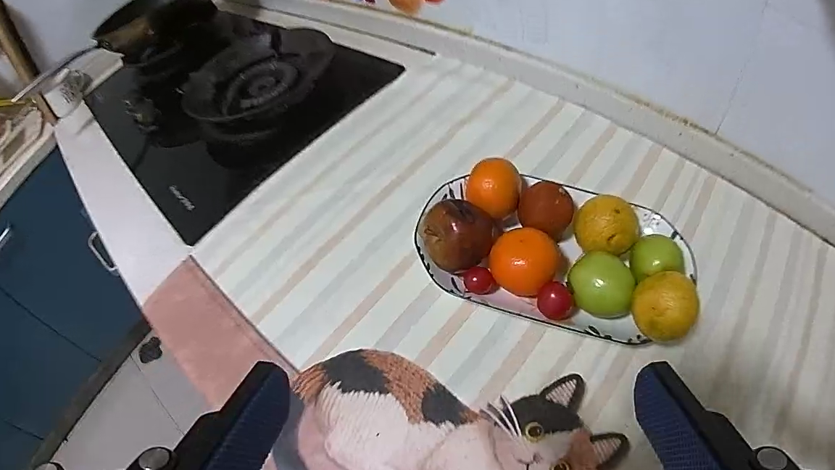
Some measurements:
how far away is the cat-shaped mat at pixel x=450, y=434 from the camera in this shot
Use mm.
about 346 mm
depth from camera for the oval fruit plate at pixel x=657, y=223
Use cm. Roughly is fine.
about 43 cm
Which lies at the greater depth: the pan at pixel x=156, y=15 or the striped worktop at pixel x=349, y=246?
the pan
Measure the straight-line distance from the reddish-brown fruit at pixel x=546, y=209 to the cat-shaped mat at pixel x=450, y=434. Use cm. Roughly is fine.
about 22 cm
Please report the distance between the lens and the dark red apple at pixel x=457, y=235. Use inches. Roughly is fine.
about 15 in
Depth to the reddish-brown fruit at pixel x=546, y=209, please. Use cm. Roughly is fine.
about 41 cm
